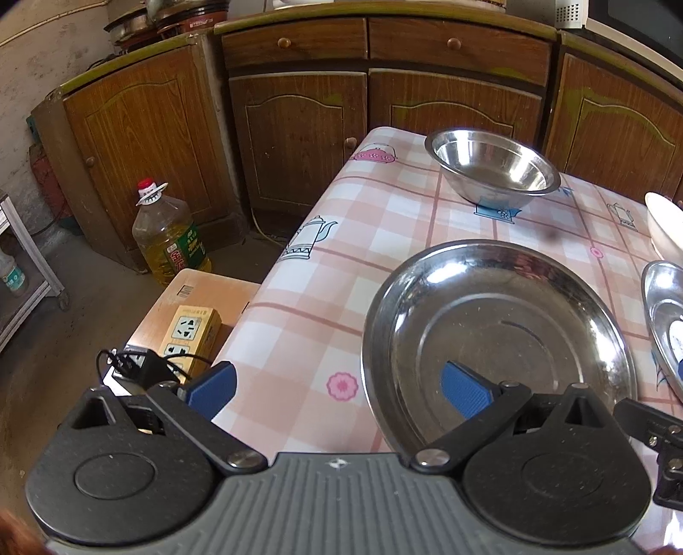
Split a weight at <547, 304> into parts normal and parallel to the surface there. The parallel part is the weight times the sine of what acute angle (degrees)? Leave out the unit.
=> 32
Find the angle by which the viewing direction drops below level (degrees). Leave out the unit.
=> 46
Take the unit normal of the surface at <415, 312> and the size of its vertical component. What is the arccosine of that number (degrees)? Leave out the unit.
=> 36
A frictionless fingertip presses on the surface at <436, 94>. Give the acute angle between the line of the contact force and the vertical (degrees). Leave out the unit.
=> 88
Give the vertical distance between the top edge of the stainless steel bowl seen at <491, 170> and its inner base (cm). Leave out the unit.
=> 4
